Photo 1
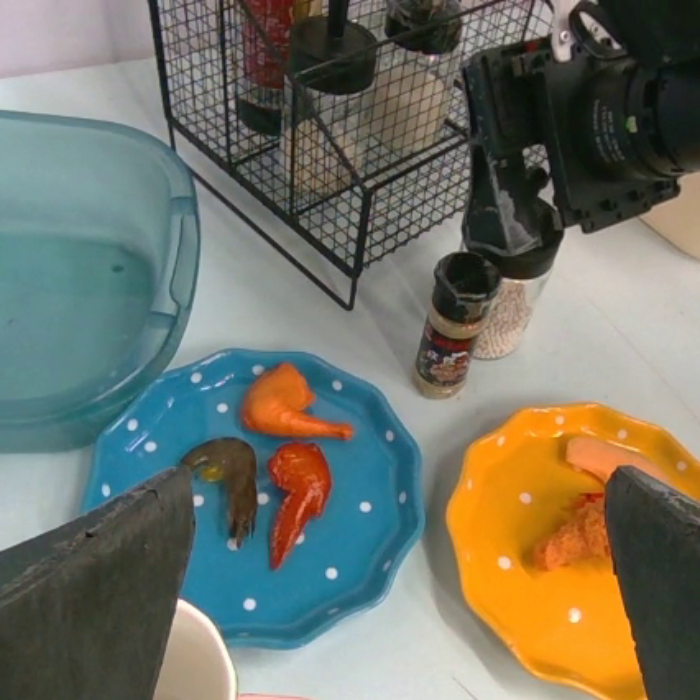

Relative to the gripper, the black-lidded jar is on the right.
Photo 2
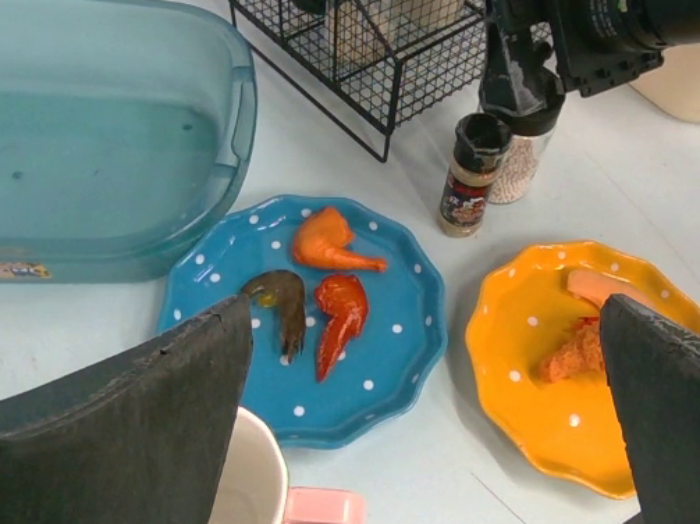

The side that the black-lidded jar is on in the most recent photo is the right.
